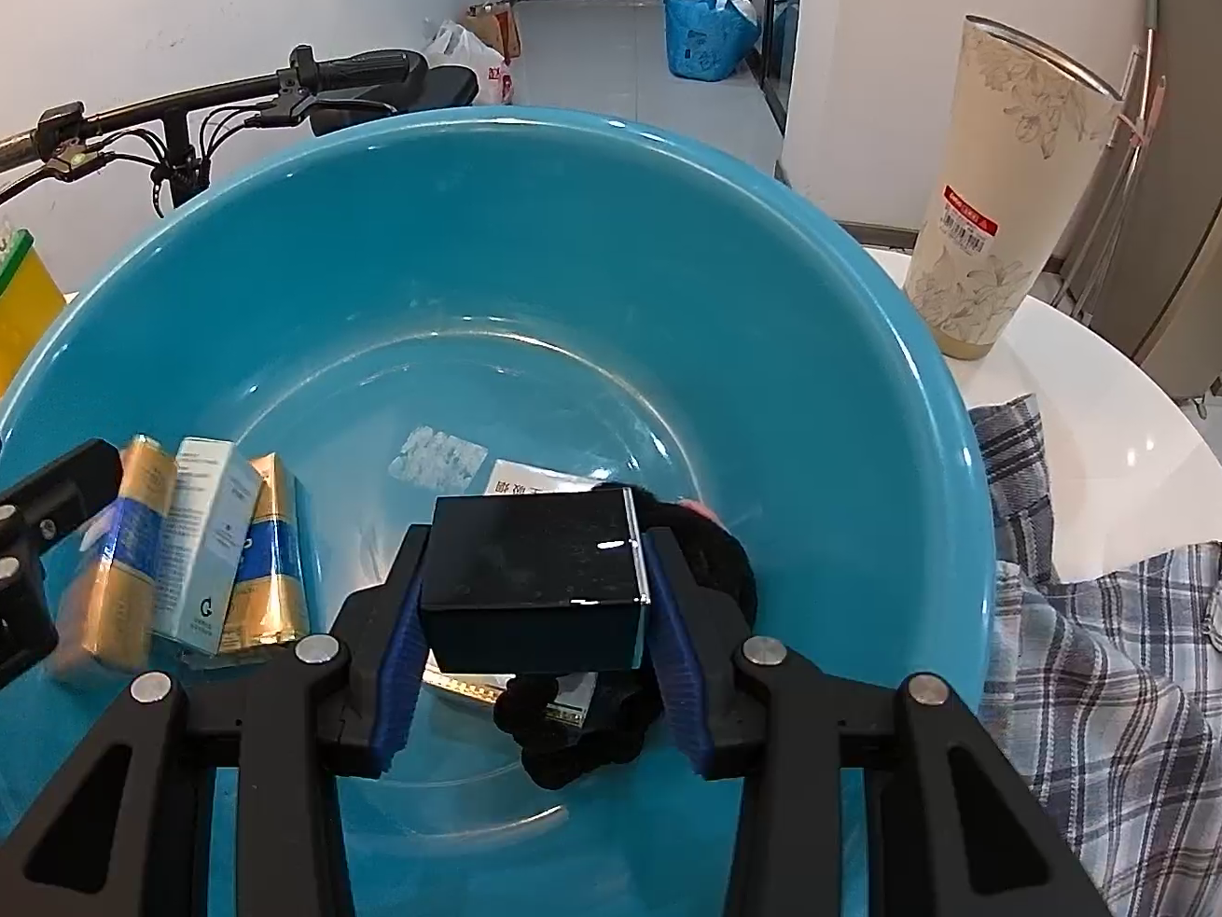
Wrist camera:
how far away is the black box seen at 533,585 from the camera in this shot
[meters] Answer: Roughly 0.097 m.
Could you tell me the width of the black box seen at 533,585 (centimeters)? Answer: Roughly 4.0 cm.
